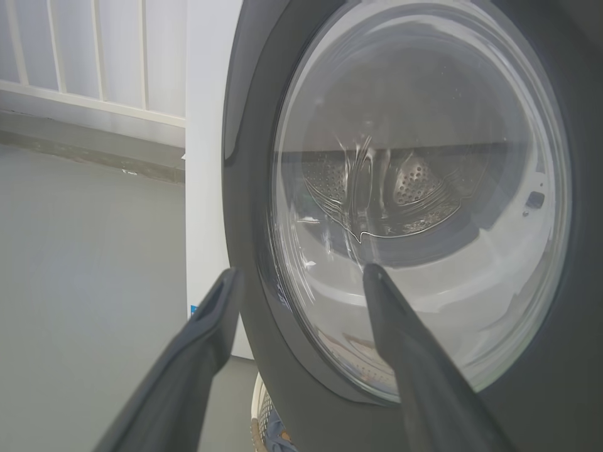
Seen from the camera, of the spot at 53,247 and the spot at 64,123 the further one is the spot at 64,123.
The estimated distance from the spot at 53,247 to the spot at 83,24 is 74.2 cm.
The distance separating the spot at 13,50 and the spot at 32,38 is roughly 9.7 cm.
